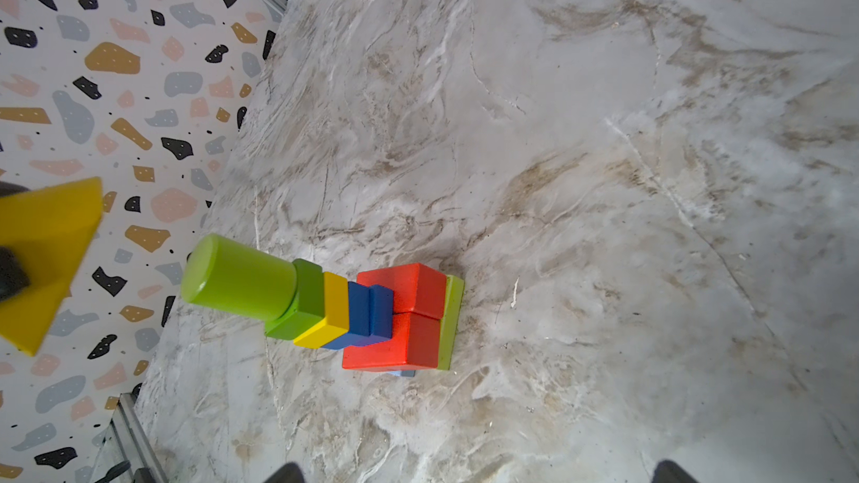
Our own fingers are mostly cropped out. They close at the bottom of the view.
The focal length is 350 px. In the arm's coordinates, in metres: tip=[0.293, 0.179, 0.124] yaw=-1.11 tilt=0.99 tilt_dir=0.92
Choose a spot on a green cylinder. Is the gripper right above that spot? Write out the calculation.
Green cylinder: pixel (236, 280)
Going straight down, the gripper lands at: (595, 455)
Offset right in the image ≈ -0.107 m
Offset up in the image ≈ 0.070 m
Image right, in the arm's axes = (cos(yaw), sin(yaw)) = (cos(-1.11), sin(-1.11)) = (0.445, -0.896)
Image up, in the arm's axes = (-sin(yaw), cos(yaw)) = (0.896, 0.445)
Move = offset right × image right + offset up × image up = -0.107 × (0.445, -0.896) + 0.070 × (0.896, 0.445) = (0.015, 0.127) m
Goal = tip + move = (0.293, 0.179) + (0.015, 0.127) = (0.308, 0.306) m
Length of the move = √(0.015² + 0.127²) = 0.128 m
Lined up (within 0.02 m)? 0.128 ≥ 0.02, so no
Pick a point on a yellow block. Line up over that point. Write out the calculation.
Yellow block: pixel (330, 328)
Going straight down, the gripper lands at: (595, 455)
Offset right in the image ≈ -0.106 m
Offset up in the image ≈ 0.059 m
Image right, in the arm's axes = (cos(yaw), sin(yaw)) = (cos(-1.11), sin(-1.11)) = (0.445, -0.896)
Image up, in the arm's axes = (-sin(yaw), cos(yaw)) = (0.896, 0.445)
Move = offset right × image right + offset up × image up = -0.106 × (0.445, -0.896) + 0.059 × (0.896, 0.445) = (0.006, 0.121) m
Goal = tip + move = (0.293, 0.179) + (0.006, 0.121) = (0.299, 0.300) m
Length of the move = √(0.006² + 0.121²) = 0.121 m
Already lined up (within 0.02 m)? 0.121 ≥ 0.02, so no
